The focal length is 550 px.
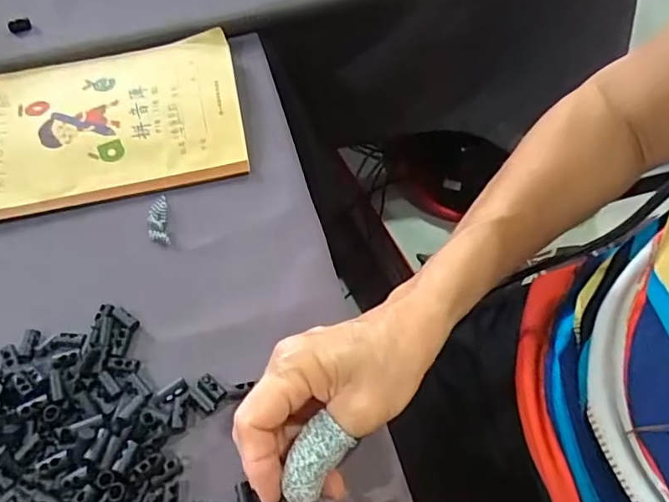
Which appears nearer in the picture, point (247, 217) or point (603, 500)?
point (603, 500)

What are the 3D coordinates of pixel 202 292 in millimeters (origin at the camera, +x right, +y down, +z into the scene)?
(-90, 28, 370)

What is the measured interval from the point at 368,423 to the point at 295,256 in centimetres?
14.8

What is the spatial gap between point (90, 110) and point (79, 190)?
7.6 centimetres

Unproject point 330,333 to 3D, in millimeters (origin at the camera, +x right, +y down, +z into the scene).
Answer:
(-2, 41, 274)

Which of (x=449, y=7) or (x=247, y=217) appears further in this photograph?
(x=449, y=7)

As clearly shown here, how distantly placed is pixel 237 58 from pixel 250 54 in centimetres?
1.4

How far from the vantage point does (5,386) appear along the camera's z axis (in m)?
0.334

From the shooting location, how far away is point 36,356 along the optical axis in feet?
1.155

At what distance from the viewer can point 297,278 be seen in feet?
1.220

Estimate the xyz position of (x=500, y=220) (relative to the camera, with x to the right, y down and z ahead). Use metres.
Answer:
(0.097, -0.018, 0.322)

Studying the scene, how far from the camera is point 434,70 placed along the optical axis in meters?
0.615

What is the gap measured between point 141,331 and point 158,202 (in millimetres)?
99

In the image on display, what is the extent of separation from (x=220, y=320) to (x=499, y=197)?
0.634ft

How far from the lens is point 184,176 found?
41.4 cm

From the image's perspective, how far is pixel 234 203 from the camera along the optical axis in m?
0.402

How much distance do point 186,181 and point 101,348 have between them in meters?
0.139

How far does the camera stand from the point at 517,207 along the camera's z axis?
0.325 metres

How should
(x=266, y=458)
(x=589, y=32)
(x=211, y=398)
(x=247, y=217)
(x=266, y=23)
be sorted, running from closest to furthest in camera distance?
(x=266, y=458)
(x=211, y=398)
(x=247, y=217)
(x=266, y=23)
(x=589, y=32)

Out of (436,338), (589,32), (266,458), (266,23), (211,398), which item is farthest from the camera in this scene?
(589,32)

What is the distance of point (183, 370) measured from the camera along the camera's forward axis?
1.151ft

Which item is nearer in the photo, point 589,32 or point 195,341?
point 195,341

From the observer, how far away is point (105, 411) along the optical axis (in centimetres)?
33.2
